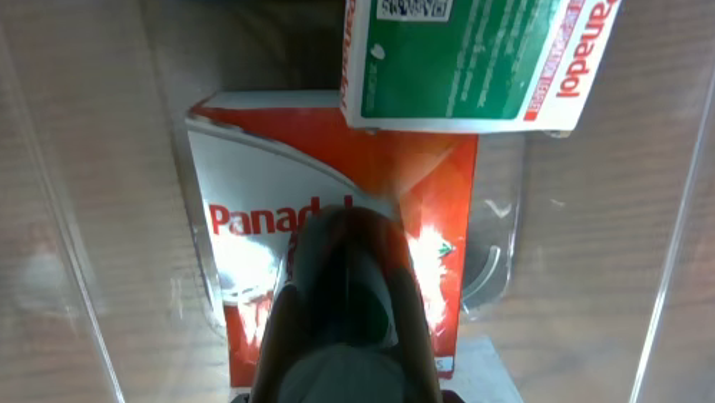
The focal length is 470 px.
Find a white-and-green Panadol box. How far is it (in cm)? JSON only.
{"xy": [469, 62], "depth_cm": 9.6}
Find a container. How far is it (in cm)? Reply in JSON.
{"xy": [42, 294], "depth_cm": 16.7}
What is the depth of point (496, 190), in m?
0.161
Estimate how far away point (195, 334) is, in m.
0.177
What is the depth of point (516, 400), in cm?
19.8
